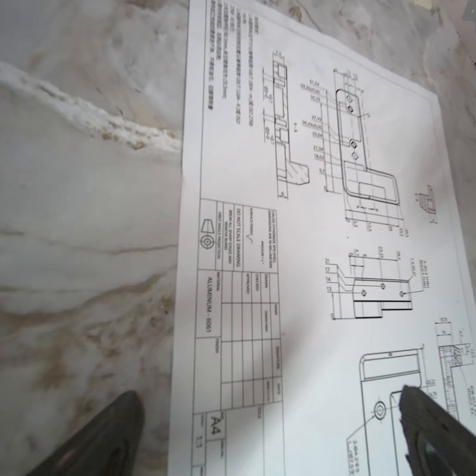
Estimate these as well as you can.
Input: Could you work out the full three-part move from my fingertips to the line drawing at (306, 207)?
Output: Right: 0.022 metres, up: 0.042 metres, forward: 0.080 metres
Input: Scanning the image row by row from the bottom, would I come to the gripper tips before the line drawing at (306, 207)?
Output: Yes
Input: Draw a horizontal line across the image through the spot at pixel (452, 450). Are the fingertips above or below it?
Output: Above
